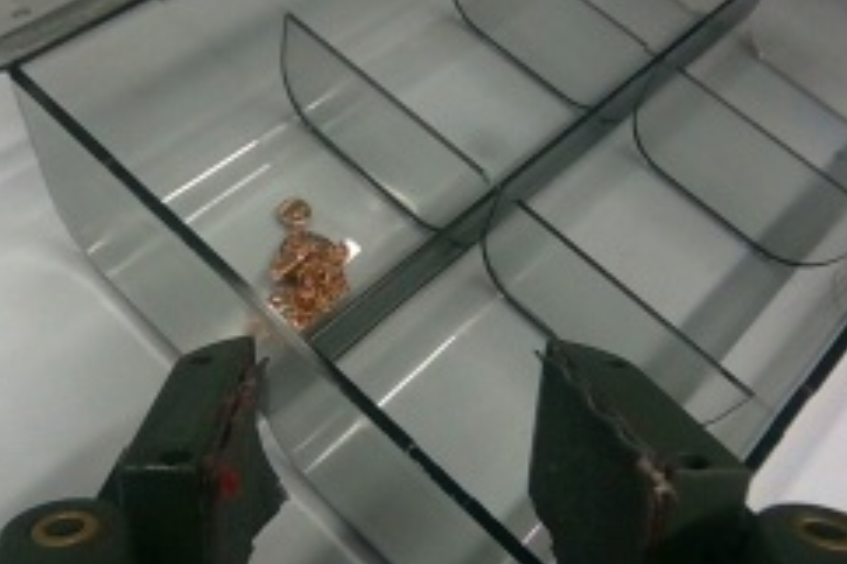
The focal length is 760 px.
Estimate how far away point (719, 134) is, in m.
0.170
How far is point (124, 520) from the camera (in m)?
0.068
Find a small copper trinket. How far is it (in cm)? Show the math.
Pixel: (309, 260)
Edges: (274, 262), (344, 262)
Span in pixels = 344 - 274 = 70 px
Actual span ≈ 1.5 cm
Depth = focal length × actual span / span in pixels = 760 × 1.5 / 70 = 16.3 cm
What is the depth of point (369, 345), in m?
0.154
